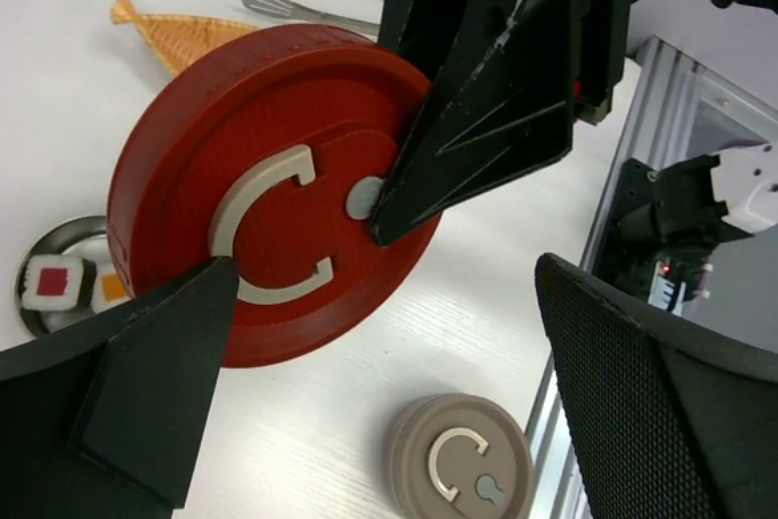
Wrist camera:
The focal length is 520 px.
Distance of the glossy red round lid @ 257,160 from the gripper fingertips? Reply in plain English. -> Measured at the fingertips, my distance to the glossy red round lid @ 257,160 is 4.6 cm.
The beige lid @ 458,455: still ahead of the fingertips after they advance 6.3 cm in the direction they face? -> no
Which direction and how far sideways to align the fingertips with the beige lid @ 458,455? Reply in plain English. -> I need to move sideways to line up with the beige lid @ 458,455, and the move is 6.3 cm to the right.
I'm aiming for the white C-shaped handle @ 295,163: left or right from here? Reply in plain English. -> To grasp the white C-shaped handle @ 295,163, the jaws have to slide left.
Ignoring left-right and up-down, how far ahead of the fingers along the gripper's axis is the white C-shaped handle @ 295,163? Reply in plain English. -> Ignoring sideways offset, the white C-shaped handle @ 295,163 is ahead of the fingertips along the gripper's axis by 2.0 cm.
